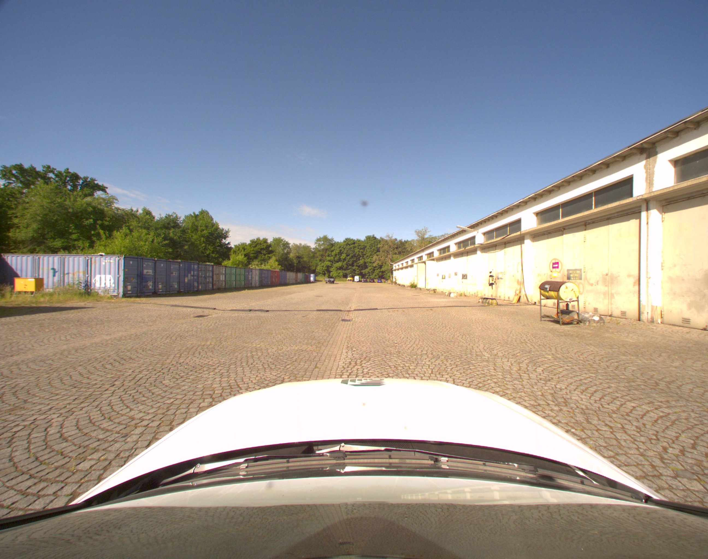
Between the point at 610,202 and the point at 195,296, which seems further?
the point at 195,296

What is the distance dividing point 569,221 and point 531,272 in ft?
11.3

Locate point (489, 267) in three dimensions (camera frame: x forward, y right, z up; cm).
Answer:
(1881, 928, 72)

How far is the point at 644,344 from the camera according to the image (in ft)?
18.7

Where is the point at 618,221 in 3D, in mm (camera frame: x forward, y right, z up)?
(9370, 9175, 1976)

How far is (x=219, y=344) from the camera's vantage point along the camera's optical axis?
5944 millimetres

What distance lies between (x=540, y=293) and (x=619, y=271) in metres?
3.32

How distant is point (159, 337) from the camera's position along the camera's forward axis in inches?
262

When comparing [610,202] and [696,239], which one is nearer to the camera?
[696,239]

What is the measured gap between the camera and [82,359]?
16.1 feet

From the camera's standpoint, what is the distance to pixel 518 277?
15.3 meters

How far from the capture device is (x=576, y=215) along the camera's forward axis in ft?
35.0

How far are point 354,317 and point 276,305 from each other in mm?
5922

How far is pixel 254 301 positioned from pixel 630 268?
18.3 meters

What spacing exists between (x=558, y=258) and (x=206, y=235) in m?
60.7

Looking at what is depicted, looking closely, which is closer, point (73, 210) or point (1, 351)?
point (1, 351)

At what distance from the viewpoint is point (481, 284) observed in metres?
20.1

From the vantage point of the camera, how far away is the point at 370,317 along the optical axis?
35.1ft

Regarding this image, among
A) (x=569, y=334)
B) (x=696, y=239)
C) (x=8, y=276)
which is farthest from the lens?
(x=8, y=276)

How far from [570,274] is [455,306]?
16.4 feet

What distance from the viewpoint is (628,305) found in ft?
29.6

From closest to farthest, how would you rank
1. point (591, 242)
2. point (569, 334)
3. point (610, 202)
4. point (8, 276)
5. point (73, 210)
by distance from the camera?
point (569, 334)
point (610, 202)
point (591, 242)
point (8, 276)
point (73, 210)

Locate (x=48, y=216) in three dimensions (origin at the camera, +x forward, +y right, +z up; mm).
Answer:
(32126, -37665, 7384)
